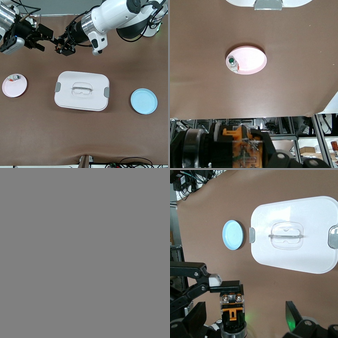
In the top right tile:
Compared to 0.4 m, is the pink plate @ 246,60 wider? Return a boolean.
false
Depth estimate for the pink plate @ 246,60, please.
about 0.755 m
